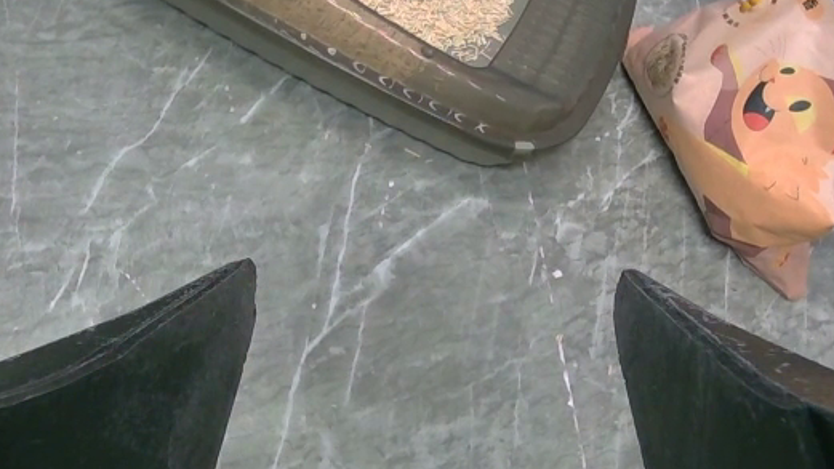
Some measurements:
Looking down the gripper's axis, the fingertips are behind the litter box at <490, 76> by 21cm.
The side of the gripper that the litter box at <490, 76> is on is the right.
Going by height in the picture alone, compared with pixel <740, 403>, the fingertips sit higher.
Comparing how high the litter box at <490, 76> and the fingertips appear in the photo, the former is higher.
